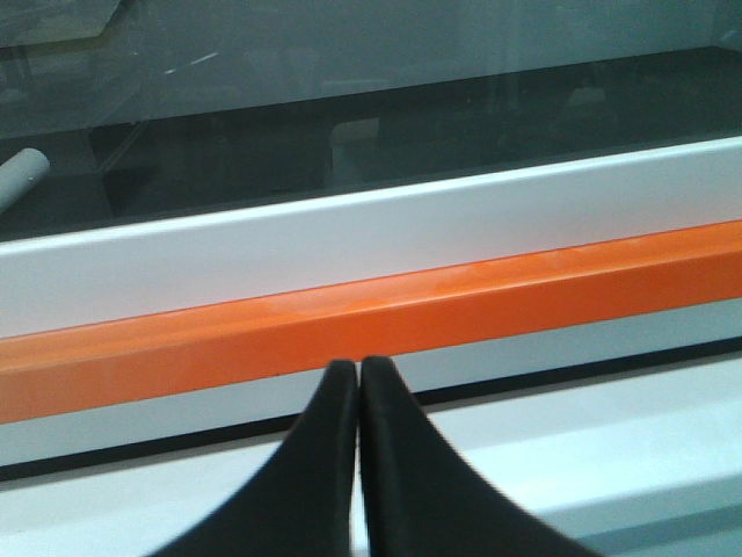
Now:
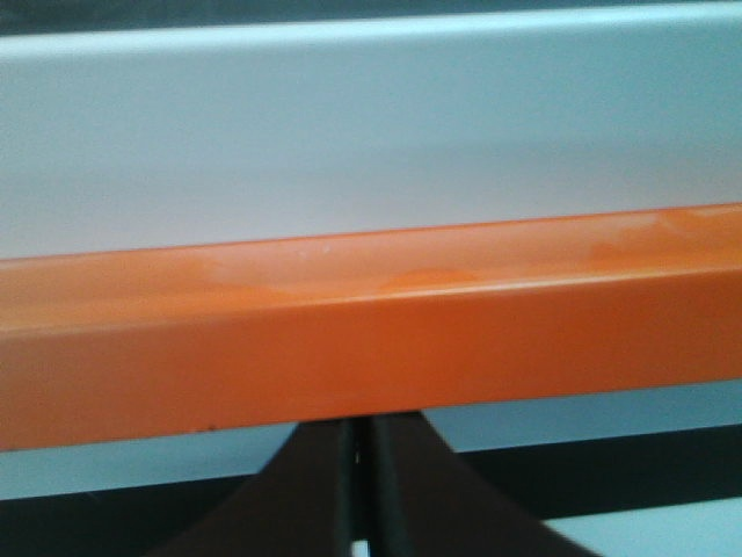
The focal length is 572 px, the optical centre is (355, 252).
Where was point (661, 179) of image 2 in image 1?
[490, 195]
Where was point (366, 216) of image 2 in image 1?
[347, 224]
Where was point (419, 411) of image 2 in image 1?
on the gripper
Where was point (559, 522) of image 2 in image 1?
[483, 406]
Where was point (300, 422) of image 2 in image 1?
on the gripper
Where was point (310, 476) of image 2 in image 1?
on the gripper
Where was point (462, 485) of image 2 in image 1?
on the gripper
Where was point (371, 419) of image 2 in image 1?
on the gripper
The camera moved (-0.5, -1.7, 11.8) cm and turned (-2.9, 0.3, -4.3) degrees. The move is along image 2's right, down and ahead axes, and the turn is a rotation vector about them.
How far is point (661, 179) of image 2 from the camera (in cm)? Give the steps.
In image 1: (490, 195)
Lens distortion: small
With the camera's turn undone = (490, 195) rotated by (2.9, -0.3, 4.3) degrees = (493, 176)
Parallax in x = 493 - 661 = -168 px
Pixels from centre = 493 - 355 = 138 px
Depth = (focal length * move right - pixels from centre * move ahead) / parallax = (572 * (-0.5) - 138 * 11.8) / (-168) = (-286 - 1628.4) / (-168) = -1914.4 / (-168) = 11.4 cm
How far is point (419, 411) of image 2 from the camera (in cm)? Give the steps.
In image 1: it moves with the camera, so can't triangulate
Depth by eye ≈ 9.3 cm
